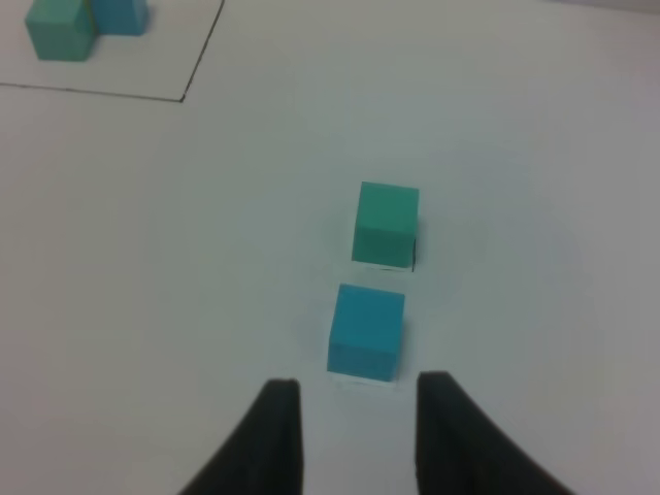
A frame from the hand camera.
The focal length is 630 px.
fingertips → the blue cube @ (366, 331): 24.5 centimeters
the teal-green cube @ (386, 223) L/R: right
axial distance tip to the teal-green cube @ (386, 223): 28.8 centimeters
